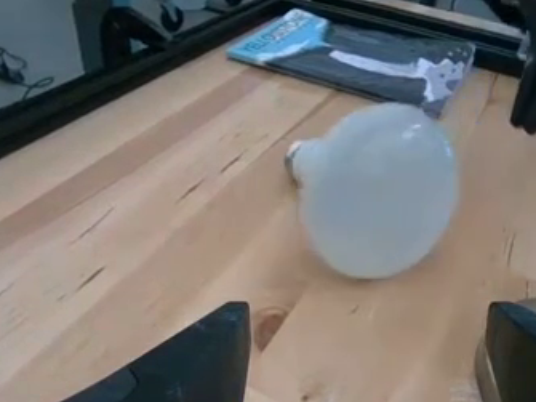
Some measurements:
- how far ahead of the gripper tips is the bulb near [373, 172] along its axis
- 15.9 centimeters.
